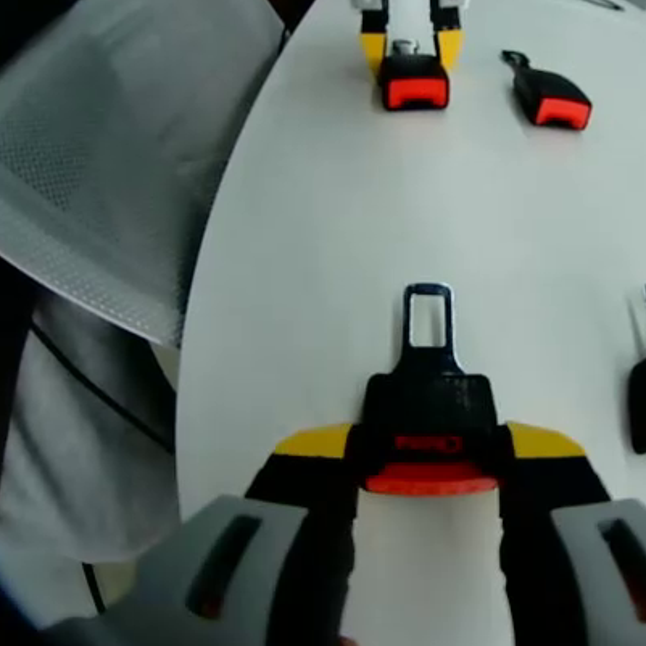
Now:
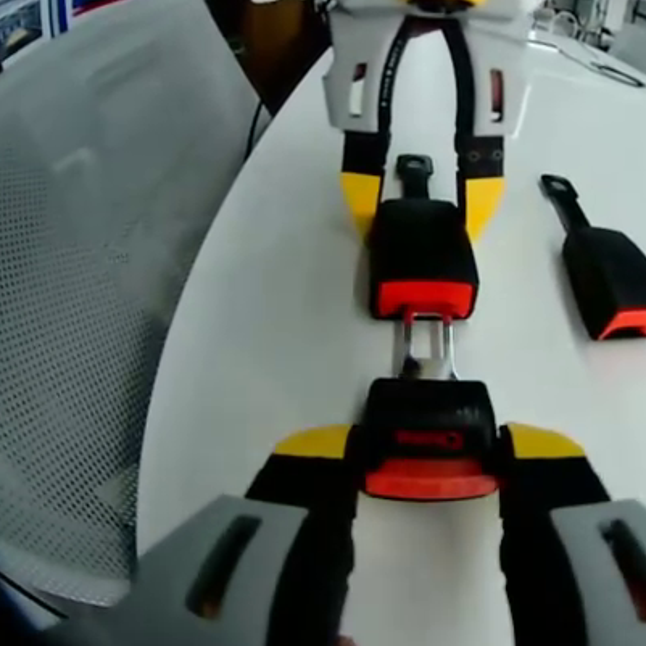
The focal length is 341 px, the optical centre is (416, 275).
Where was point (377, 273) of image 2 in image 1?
[385, 82]
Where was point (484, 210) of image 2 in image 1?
[452, 55]
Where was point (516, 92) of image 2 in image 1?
out of view
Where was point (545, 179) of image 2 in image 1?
[505, 53]
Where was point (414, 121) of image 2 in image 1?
[403, 21]
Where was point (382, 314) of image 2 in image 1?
[391, 106]
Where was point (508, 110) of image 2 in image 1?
out of view
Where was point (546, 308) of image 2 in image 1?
[500, 111]
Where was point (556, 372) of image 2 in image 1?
[507, 138]
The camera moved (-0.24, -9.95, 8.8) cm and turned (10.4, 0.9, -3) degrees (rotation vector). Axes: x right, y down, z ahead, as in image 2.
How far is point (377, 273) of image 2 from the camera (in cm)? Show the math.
In image 1: (385, 82)
Lens distortion: too large to triangulate
Estimated depth ≈ 15.4 cm
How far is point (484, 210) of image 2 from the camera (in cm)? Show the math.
In image 1: (452, 55)
Lens distortion: too large to triangulate
Estimated depth ≈ 18.0 cm
